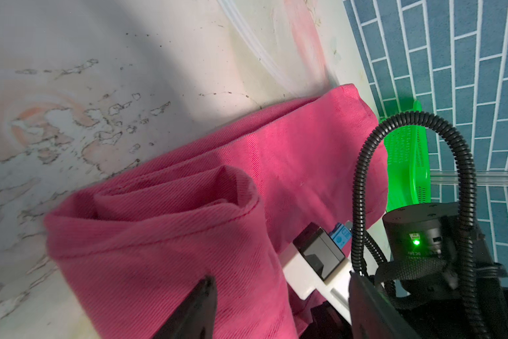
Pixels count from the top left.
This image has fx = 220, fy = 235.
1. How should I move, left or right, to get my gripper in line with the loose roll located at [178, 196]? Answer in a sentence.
With the gripper as reference, the loose roll located at [178, 196] sits to the left.
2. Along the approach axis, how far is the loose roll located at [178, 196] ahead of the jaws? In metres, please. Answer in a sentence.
The remaining forward travel before the fingers are even with the loose roll located at [178, 196] is 0.052 metres.
